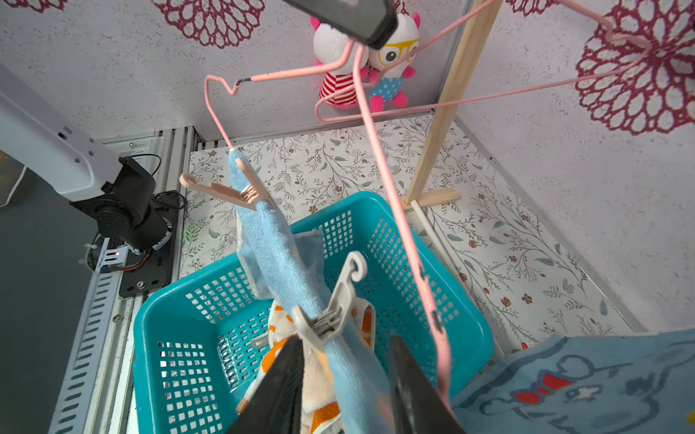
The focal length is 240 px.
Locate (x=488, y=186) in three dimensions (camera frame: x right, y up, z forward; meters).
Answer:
(0.335, 0.056, 0.564)

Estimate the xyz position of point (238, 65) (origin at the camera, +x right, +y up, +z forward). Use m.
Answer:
(-0.248, 0.320, 0.565)

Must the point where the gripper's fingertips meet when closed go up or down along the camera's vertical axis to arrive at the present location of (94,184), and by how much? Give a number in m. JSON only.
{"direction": "up", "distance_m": 0.082}

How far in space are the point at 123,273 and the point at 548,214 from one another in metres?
0.841

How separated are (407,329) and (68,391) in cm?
47.1

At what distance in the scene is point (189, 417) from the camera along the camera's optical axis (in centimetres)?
26.1

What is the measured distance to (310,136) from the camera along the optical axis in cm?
63.8

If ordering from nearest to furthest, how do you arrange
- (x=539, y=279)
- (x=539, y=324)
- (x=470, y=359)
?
(x=470, y=359), (x=539, y=324), (x=539, y=279)

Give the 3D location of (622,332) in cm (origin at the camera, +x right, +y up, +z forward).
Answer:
(44.9, -18.2, 39.3)

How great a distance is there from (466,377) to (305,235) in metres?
0.247

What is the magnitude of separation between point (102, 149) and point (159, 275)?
196 mm

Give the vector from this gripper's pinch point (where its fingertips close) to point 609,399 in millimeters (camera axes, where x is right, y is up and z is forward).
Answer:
(233, -104, 119)

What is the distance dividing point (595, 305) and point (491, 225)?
0.651 ft

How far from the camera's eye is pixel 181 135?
618 mm

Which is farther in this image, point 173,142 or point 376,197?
point 173,142

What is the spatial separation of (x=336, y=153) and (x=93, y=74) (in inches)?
20.78

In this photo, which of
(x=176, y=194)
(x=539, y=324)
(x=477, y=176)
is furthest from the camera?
(x=477, y=176)

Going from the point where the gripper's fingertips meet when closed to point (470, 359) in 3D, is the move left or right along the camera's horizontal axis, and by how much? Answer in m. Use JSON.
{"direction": "right", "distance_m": 0.139}

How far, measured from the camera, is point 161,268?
410 millimetres

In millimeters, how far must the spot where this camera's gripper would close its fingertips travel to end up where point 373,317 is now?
268

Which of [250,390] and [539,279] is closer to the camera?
[250,390]

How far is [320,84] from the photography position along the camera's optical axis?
0.653m

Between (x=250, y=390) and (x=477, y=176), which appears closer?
(x=250, y=390)

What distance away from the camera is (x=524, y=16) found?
0.511 m

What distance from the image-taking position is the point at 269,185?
0.539 metres

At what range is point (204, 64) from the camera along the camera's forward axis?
54.6 centimetres

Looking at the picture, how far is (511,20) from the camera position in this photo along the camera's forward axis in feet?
1.767
